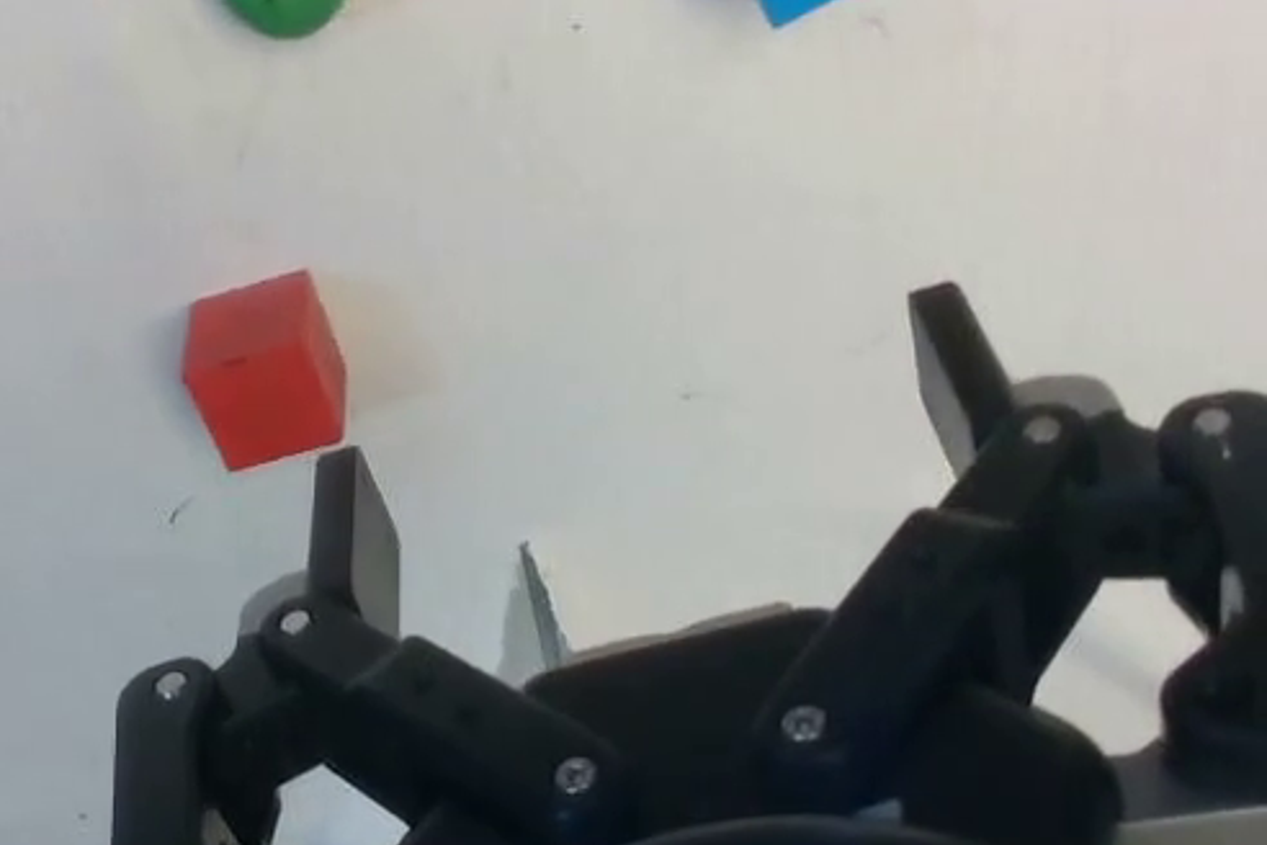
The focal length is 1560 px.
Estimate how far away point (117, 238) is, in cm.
59.8
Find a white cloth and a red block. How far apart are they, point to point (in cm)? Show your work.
White cloth: pixel (701, 204), depth ≈ 59.8 cm
Red block: pixel (266, 367), depth ≈ 57.9 cm
Difference across the image ≈ 17.6 cm
Depth difference = 59.8 − 57.9 = 1.9 cm
Total distance = √(difference across the image² + depth difference²) = √(17.6² + 1.9²) = 17.7 cm
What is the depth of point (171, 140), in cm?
57.2
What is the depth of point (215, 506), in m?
0.687
